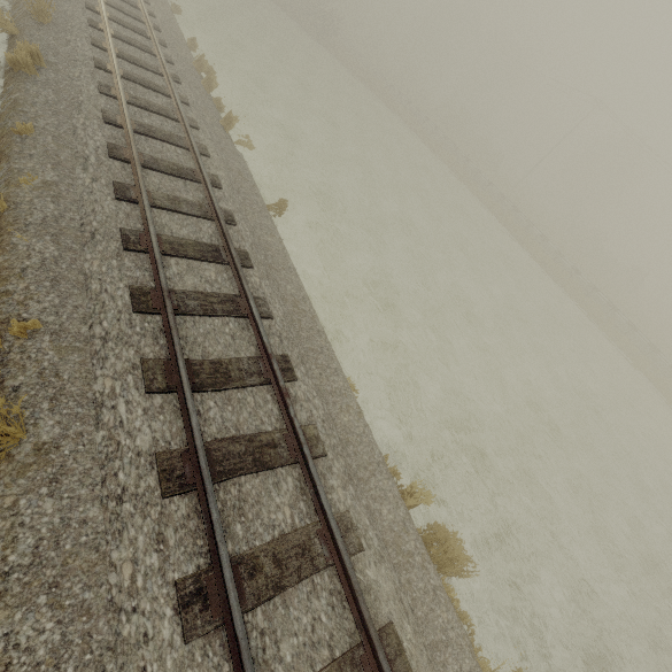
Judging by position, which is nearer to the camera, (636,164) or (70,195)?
(70,195)

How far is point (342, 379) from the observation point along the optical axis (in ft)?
24.9

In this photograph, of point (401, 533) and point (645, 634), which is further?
point (645, 634)

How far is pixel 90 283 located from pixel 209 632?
4968 millimetres

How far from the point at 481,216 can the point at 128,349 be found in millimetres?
31283

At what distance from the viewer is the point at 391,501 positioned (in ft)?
20.9

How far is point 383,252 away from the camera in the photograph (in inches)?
612

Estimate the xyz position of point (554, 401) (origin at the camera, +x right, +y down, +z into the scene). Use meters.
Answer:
(8.78, 2.61, 15.04)

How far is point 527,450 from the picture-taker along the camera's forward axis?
11648 millimetres

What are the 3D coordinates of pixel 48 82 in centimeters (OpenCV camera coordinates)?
(-667, -590, 824)

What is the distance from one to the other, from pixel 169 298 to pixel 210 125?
831cm

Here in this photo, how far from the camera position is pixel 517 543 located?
877 cm

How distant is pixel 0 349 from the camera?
461 centimetres

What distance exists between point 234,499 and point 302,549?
1093 millimetres

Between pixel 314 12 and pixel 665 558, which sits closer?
pixel 665 558

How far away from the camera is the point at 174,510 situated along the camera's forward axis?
14.3ft

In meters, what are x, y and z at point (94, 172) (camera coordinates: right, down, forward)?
(-4.76, -3.22, 7.07)

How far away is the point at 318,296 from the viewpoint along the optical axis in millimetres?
10928

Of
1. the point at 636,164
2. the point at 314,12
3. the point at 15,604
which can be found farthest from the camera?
the point at 636,164

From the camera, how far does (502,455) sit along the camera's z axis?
10758mm

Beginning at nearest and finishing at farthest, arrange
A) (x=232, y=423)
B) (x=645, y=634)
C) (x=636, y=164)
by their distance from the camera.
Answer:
1. (x=232, y=423)
2. (x=645, y=634)
3. (x=636, y=164)

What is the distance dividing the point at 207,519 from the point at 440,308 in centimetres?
1258
